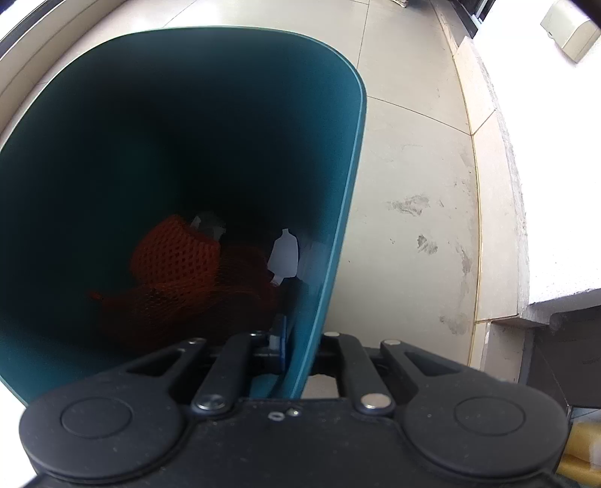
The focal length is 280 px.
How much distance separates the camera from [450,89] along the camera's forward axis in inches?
21.67

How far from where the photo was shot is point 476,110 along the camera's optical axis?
0.486 metres

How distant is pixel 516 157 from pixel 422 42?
0.537m

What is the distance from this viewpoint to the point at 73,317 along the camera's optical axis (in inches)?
6.61

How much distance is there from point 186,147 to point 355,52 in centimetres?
56.6

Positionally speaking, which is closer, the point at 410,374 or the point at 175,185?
the point at 410,374

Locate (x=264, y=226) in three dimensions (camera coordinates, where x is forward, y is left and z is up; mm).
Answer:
(309, 41, 31)

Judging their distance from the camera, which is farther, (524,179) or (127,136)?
(524,179)

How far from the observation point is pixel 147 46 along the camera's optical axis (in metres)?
0.113

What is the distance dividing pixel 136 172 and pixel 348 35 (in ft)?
2.241

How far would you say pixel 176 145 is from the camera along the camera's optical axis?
0.714 ft

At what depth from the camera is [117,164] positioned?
0.192m

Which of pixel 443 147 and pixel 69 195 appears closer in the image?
pixel 69 195

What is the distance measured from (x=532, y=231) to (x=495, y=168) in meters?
0.155

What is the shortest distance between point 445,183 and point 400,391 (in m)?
0.481

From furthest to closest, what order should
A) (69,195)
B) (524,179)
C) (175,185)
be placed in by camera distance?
1. (524,179)
2. (175,185)
3. (69,195)

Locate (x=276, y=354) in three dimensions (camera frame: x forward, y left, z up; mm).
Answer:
(92, 9, -34)

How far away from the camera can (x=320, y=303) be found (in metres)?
0.083

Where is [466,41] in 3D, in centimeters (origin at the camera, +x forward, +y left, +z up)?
(51.7, -47.0, 60.6)

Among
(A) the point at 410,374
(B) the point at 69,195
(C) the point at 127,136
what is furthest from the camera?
(C) the point at 127,136

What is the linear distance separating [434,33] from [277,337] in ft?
3.519

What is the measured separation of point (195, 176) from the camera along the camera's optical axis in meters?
0.260

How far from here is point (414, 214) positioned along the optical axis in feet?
1.397
